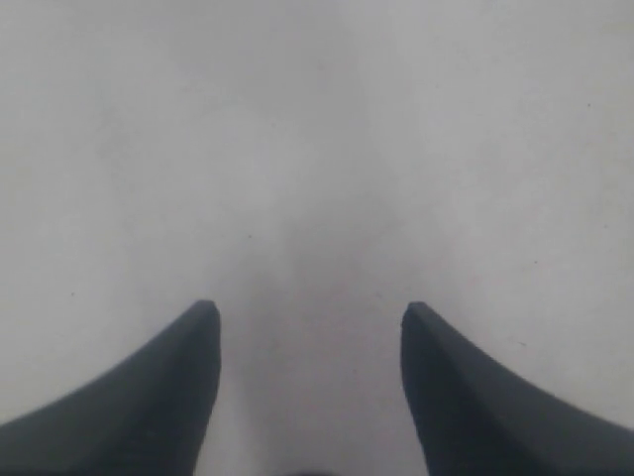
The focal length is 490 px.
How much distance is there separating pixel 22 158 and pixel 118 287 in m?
0.071

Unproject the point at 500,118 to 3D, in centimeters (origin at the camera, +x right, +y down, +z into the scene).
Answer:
(8.1, -4.2, 21.3)

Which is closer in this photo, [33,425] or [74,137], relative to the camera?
[33,425]

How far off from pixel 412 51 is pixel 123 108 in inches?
5.12

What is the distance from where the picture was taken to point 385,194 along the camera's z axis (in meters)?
0.211

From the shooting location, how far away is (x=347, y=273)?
20.9cm

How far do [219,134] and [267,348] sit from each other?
0.095 m

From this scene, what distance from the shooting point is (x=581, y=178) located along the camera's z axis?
0.689 feet

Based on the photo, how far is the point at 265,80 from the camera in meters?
0.217

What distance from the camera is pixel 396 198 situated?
21.1 centimetres

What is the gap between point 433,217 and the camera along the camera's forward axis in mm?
210

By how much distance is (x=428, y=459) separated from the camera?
102 mm

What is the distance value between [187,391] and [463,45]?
0.187 m

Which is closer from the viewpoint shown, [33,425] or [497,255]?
[33,425]

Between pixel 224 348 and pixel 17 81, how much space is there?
149mm

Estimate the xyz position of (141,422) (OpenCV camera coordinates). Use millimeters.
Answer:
(-24, 29, 68)

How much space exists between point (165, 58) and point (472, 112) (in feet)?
0.450

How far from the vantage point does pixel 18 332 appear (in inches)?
8.23

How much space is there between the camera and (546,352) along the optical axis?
205 millimetres

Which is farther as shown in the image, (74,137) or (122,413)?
(74,137)

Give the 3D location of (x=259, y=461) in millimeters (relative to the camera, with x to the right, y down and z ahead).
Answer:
(-23, 102, 204)
